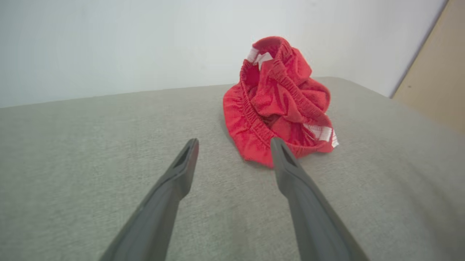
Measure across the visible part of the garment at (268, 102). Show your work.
Physical size ≈ 13.4 cm
Edge pixels: (224, 114), (325, 87)
Size in the image = √((325 − 224)² + (114 − 87)²) = 105 px
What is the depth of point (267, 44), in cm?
21.3
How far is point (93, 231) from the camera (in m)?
0.147
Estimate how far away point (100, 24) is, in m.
0.419
